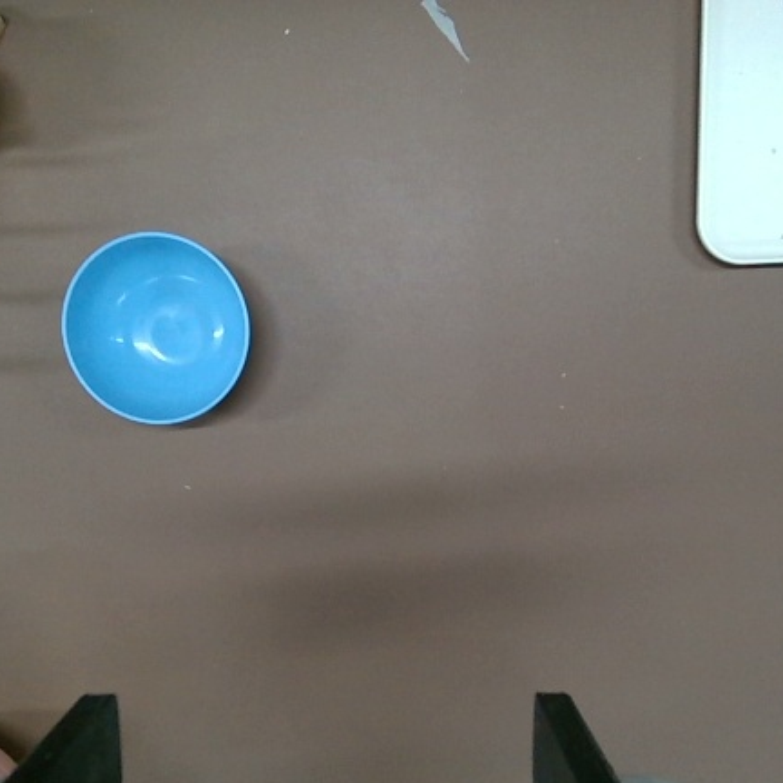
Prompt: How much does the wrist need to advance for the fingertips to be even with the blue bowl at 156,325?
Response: 38.1 cm

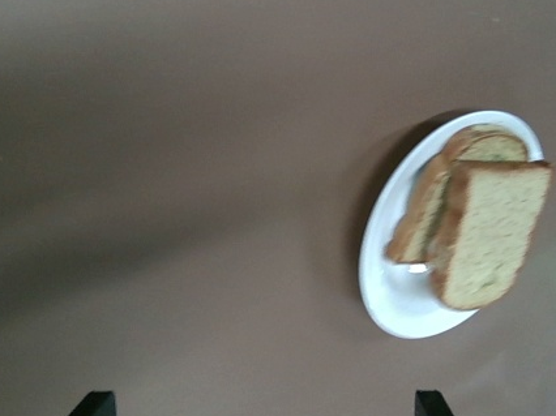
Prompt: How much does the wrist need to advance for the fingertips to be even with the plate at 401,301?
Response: 31.1 cm

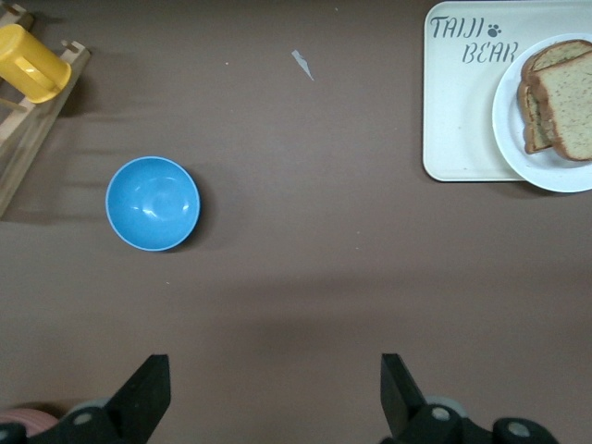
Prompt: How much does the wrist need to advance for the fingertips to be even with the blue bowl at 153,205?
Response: 38.7 cm

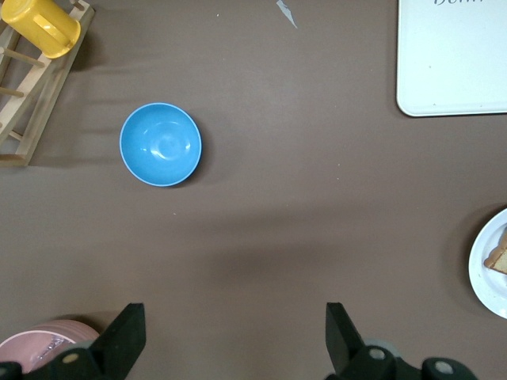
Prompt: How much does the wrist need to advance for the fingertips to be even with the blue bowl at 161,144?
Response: 38.1 cm

